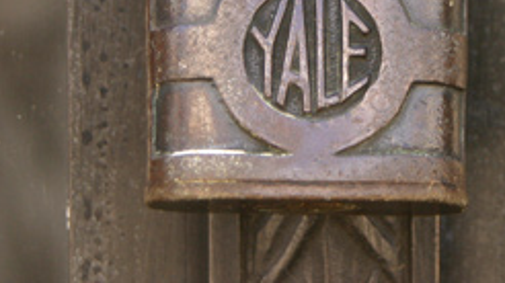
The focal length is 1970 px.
What depth does the camera see the padlock at [306, 19] at?
A: 34.7 centimeters
B: 67.0 centimeters
A

